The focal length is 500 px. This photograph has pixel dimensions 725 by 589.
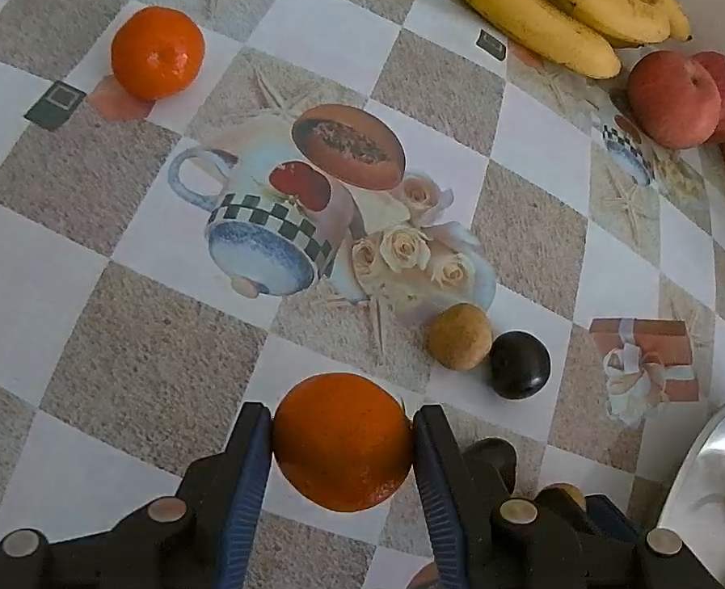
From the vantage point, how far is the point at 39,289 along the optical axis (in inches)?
6.18

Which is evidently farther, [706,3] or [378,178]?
[706,3]

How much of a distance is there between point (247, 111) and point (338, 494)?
0.547ft

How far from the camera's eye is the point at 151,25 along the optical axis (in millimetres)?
164

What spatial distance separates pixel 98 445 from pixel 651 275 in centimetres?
29.6

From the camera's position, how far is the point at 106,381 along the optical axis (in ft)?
0.52

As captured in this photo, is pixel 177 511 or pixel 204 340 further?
pixel 204 340

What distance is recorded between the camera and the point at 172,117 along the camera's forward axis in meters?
0.19

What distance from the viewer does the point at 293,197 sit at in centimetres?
20.2

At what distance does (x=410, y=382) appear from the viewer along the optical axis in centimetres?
19.7

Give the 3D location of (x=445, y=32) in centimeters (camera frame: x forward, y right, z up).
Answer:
(26.2, 5.1, 15.4)

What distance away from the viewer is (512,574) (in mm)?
67

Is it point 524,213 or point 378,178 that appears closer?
point 378,178

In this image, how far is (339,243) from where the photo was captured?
0.667 feet

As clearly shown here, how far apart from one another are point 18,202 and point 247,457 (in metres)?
0.15

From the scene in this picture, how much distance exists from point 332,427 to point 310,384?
13mm

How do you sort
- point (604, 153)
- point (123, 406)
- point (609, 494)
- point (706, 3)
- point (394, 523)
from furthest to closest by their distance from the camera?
point (706, 3)
point (604, 153)
point (609, 494)
point (394, 523)
point (123, 406)

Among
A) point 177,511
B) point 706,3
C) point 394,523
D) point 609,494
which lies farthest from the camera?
point 706,3

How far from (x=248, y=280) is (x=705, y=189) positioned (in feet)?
1.18

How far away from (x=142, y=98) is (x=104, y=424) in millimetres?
134

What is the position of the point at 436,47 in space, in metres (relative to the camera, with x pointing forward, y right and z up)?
(0.255, 0.044, 0.140)

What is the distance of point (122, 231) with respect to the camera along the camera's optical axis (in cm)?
17.4

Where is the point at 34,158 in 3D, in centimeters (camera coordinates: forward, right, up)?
(16.8, -13.6, 5.6)
